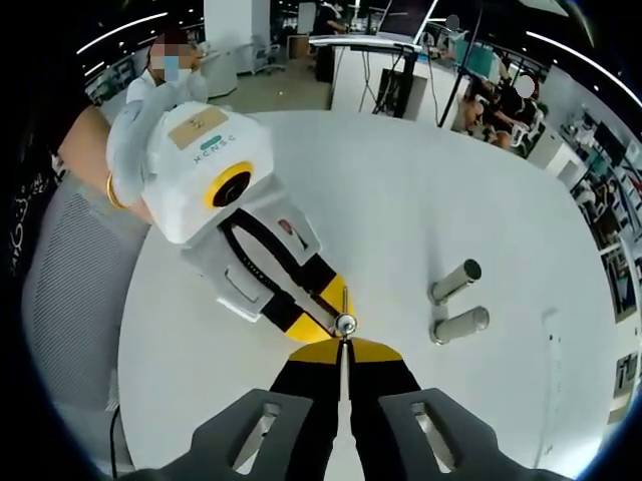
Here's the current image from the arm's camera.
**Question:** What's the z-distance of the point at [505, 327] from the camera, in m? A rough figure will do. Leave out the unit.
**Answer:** 0.18

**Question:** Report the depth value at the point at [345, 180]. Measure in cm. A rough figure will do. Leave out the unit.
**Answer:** 27

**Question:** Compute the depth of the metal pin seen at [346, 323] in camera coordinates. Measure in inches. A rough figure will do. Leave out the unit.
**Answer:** 5

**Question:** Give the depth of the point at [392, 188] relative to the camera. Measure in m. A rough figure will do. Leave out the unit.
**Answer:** 0.27

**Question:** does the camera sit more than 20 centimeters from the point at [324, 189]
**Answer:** Yes.

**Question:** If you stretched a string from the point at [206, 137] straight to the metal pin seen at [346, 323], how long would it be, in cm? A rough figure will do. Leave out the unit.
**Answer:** 13

